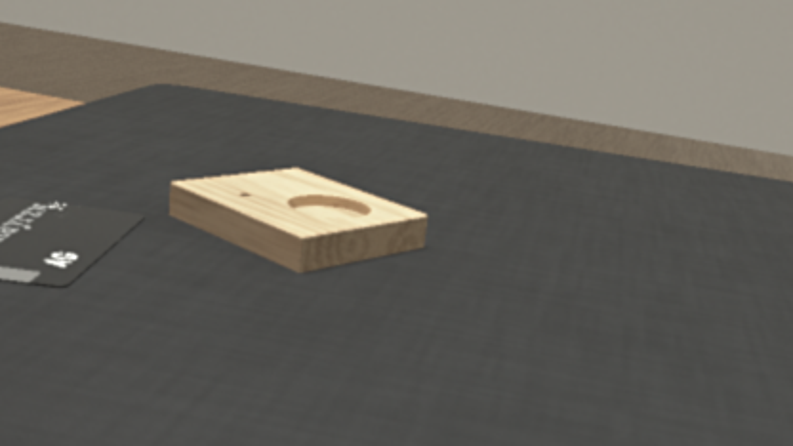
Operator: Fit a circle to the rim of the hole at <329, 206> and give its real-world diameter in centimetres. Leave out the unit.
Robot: 3.2
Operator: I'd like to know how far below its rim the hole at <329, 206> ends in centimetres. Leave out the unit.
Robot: 0.5
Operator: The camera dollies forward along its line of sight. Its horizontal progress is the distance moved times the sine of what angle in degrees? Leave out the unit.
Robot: 74
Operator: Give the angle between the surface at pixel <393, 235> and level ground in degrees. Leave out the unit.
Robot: 90
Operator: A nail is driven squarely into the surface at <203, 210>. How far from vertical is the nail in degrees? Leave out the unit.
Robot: 90
